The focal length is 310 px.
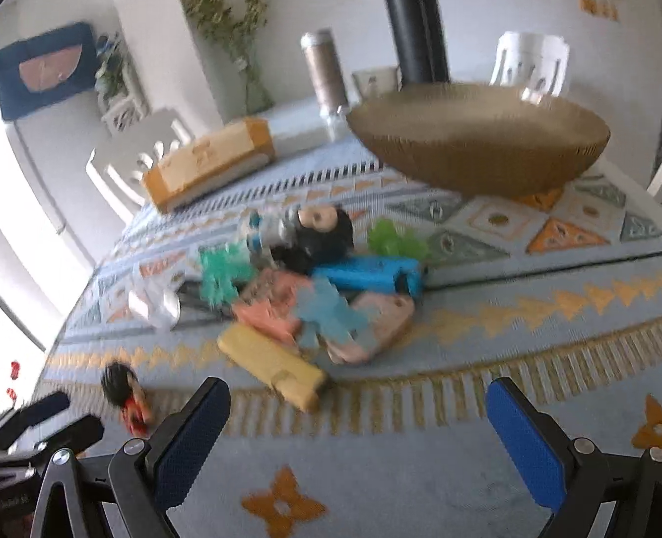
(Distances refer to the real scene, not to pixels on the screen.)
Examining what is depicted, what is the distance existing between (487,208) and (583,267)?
96 millimetres

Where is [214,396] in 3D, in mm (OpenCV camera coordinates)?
(-41, 43, 93)

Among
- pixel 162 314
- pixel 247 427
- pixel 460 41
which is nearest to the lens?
pixel 247 427

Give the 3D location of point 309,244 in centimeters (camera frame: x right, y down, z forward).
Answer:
(-1.3, -1.5, 18.5)

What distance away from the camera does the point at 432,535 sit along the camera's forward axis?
0.084 metres

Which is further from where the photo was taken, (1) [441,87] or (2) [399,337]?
(1) [441,87]

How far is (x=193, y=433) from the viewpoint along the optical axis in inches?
2.99

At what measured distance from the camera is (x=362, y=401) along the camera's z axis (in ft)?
0.464

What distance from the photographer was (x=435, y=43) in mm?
431

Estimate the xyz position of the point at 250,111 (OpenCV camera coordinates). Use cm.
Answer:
(-27.9, -53.5, 92.0)

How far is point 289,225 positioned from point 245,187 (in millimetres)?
232

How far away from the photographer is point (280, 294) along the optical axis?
0.614 feet

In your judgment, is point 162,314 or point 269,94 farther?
point 269,94

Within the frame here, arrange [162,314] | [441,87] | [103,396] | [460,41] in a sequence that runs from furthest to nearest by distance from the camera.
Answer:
[460,41] → [441,87] → [162,314] → [103,396]

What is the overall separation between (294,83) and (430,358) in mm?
1010

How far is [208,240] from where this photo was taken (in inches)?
12.20

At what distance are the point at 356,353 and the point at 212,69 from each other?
3.242 ft

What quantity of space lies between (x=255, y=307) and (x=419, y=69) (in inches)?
21.83

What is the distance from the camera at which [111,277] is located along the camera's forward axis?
333mm

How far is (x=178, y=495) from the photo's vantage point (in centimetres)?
5.9

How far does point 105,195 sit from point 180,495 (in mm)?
747

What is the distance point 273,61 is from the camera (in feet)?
2.723

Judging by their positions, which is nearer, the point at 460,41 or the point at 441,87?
the point at 441,87
